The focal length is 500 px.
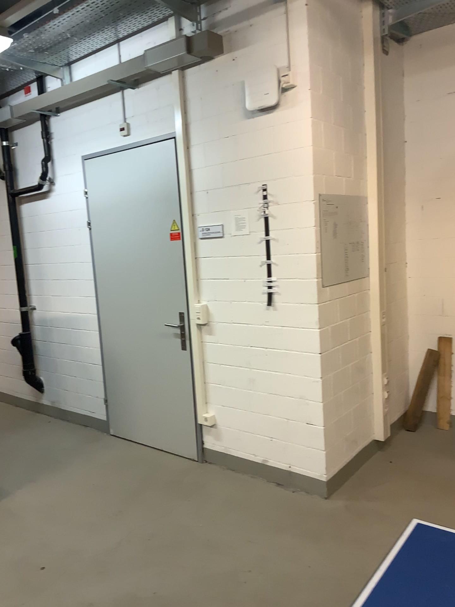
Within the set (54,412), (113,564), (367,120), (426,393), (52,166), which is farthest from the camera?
(54,412)

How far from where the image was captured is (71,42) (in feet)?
11.6

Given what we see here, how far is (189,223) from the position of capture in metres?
3.46

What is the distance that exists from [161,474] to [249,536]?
3.25 ft

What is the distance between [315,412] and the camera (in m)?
3.00

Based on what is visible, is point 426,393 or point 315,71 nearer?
point 315,71

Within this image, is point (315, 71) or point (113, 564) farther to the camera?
point (315, 71)

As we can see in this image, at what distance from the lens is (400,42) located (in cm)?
373

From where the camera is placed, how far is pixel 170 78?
342cm

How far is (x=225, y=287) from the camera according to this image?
3.35 metres

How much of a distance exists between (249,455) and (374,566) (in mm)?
1175

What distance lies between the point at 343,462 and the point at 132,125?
278 centimetres

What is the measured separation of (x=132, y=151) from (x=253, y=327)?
63.5 inches

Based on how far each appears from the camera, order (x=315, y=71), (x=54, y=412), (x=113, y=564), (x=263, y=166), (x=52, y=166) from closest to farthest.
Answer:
(x=113, y=564) → (x=315, y=71) → (x=263, y=166) → (x=52, y=166) → (x=54, y=412)

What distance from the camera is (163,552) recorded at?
102 inches

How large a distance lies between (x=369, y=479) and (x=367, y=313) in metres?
1.07

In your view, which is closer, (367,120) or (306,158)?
(306,158)

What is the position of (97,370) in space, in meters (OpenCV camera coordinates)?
(-1.12, 0.63, 4.36)

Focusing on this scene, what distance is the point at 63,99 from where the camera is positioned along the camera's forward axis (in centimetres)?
388

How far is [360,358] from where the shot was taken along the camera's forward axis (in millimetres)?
3355

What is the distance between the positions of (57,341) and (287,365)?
2.56 metres

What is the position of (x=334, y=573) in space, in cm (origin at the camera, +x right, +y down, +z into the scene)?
(51, 130, 237)

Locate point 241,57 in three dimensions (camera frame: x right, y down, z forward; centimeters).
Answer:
(9, -145, 304)
